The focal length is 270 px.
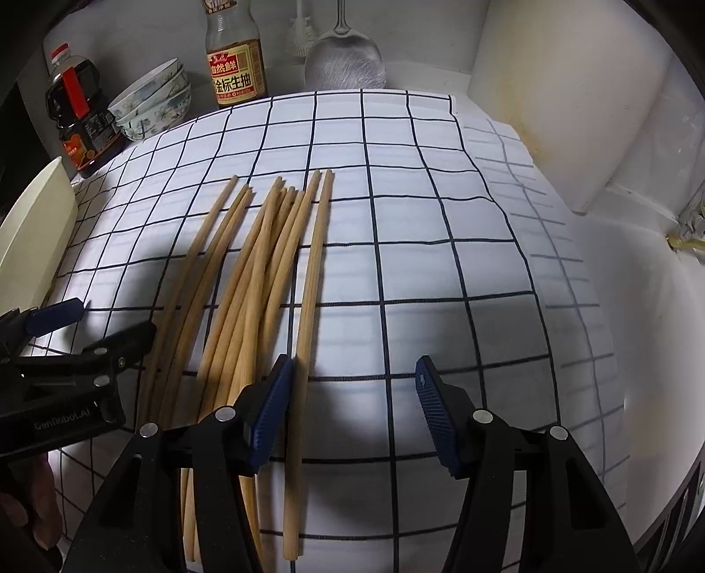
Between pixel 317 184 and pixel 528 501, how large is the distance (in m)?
0.210

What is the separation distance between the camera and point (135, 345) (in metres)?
0.107

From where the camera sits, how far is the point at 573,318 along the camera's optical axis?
0.449ft

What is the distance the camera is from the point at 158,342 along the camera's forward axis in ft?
0.417

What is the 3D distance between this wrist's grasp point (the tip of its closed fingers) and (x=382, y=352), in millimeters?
17

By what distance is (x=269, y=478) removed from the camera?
0.101 m

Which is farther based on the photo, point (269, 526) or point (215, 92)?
point (215, 92)

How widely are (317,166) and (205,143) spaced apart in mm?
137

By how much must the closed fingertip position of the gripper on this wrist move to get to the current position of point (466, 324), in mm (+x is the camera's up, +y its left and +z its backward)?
(24, -58, -6)

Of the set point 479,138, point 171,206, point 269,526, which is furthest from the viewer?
point 479,138

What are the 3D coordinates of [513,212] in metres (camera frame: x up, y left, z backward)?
(0.069, -0.125, -0.177)

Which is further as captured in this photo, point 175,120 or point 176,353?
point 175,120

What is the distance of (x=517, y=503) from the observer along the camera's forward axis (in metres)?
0.089

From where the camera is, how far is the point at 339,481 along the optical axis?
0.101m

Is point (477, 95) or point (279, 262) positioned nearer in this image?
point (279, 262)

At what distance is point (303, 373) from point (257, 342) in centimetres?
2.8

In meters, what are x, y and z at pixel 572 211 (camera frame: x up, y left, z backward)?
(0.086, -0.211, -0.189)

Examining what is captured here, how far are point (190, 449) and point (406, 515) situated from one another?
3.71 inches

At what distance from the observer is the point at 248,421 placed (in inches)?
2.90

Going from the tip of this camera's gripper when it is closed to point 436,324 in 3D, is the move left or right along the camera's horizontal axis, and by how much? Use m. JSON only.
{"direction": "right", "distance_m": 0.042}

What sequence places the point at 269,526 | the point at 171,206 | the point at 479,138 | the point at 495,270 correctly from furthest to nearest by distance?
1. the point at 479,138
2. the point at 171,206
3. the point at 495,270
4. the point at 269,526

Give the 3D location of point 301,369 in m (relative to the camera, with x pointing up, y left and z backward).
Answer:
(-0.032, 0.025, -0.124)

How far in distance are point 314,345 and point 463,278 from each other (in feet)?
0.297

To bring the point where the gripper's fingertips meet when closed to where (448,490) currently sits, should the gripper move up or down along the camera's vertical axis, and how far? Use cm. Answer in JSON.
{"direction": "down", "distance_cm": 5.1}

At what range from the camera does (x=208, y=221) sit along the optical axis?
170 millimetres

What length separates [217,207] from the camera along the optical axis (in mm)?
176

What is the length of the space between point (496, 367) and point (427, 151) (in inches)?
7.38
